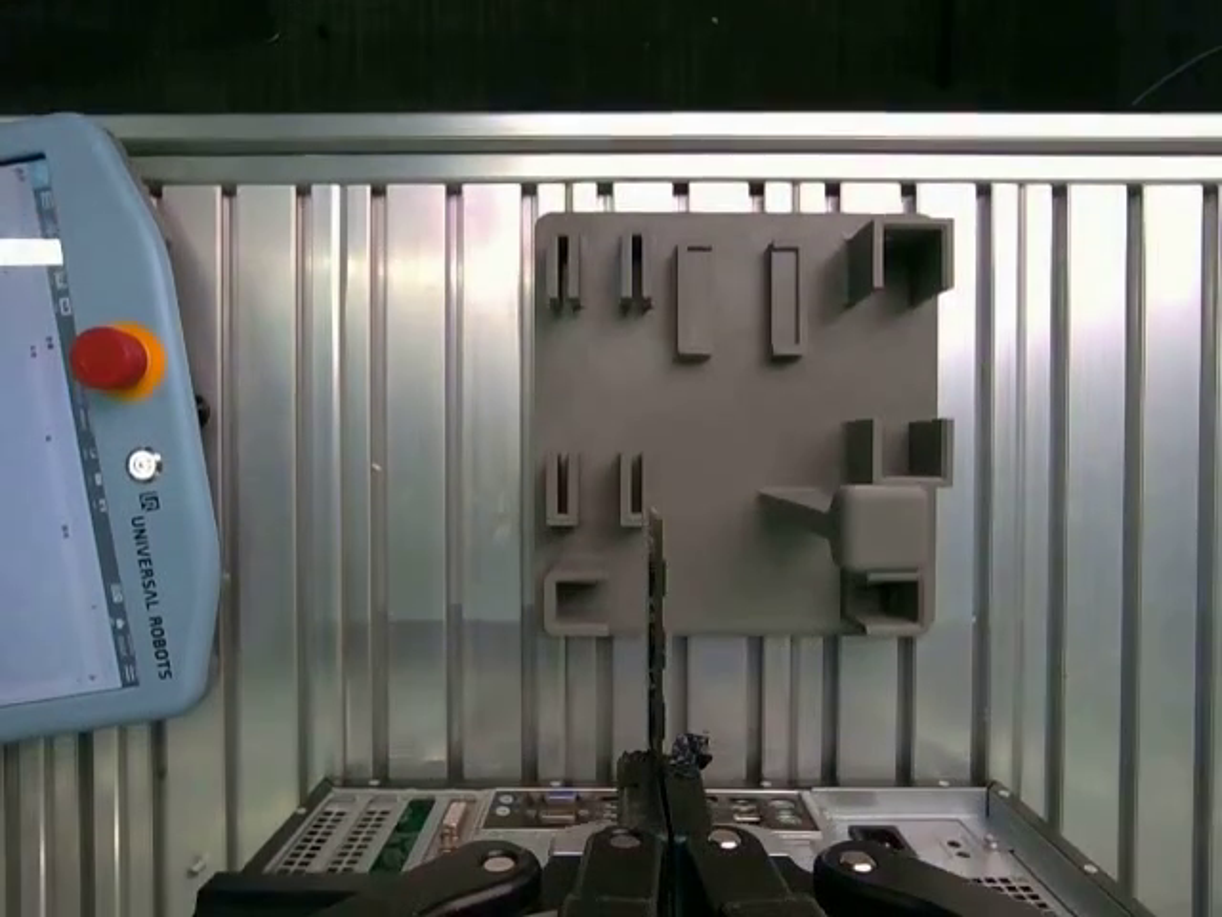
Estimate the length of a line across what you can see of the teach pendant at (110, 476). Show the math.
Real size ≈ 28.4 cm
Edge pixels: (110, 136), (110, 725)
Apparent size = 725 - 136 = 589 px
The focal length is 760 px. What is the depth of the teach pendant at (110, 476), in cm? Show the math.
Distance from the camera = focal length * real size / apparent size = 760 * 28.4 / 589 = 36.6 cm
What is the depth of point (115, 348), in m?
0.337
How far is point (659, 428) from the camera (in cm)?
38.7
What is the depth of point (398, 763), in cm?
39.8
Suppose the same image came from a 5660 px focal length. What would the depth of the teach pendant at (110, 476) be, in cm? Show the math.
Distance from the camera = focal length * real size / apparent size = 5660 * 28.4 / 589 = 272.9 cm
